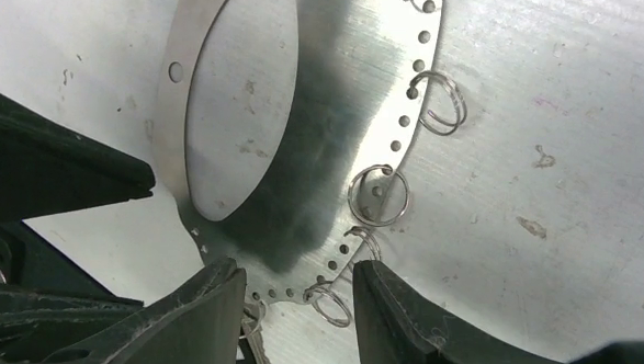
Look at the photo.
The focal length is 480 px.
Looking at the spot at (643, 349) and the spot at (227, 97), what sits nearer the lens is the spot at (643, 349).
Depth-wise, of the spot at (77, 150) and the spot at (158, 284), the nearer is the spot at (77, 150).
The z-distance from the camera to the spot at (232, 112) is 20.8 centimetres.
Behind the spot at (143, 319), at a greater camera distance, sits the spot at (353, 26), by 8.8 centimetres.
The segment joining the spot at (353, 26) and the spot at (643, 349) has a length of 15.8 centimetres.
